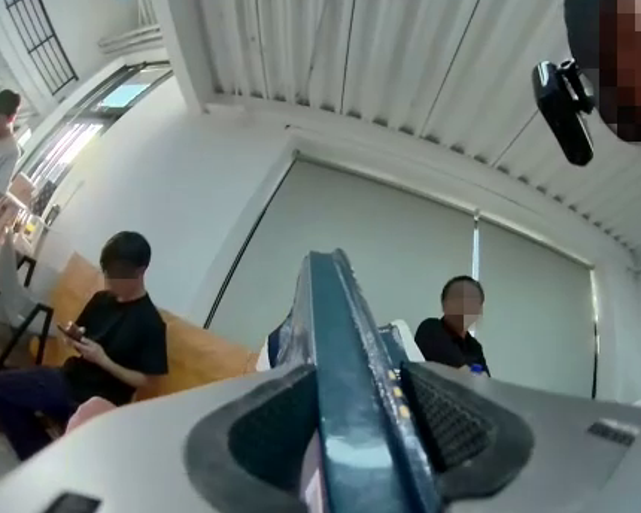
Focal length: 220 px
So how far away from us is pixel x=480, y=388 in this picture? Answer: 56 millimeters
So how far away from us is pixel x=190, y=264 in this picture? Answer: 1297 millimeters
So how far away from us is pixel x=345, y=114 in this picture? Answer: 1718 millimeters
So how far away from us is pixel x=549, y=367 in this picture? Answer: 1096 millimeters
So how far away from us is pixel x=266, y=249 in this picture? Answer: 1571 millimeters
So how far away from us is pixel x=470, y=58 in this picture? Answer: 950 millimeters
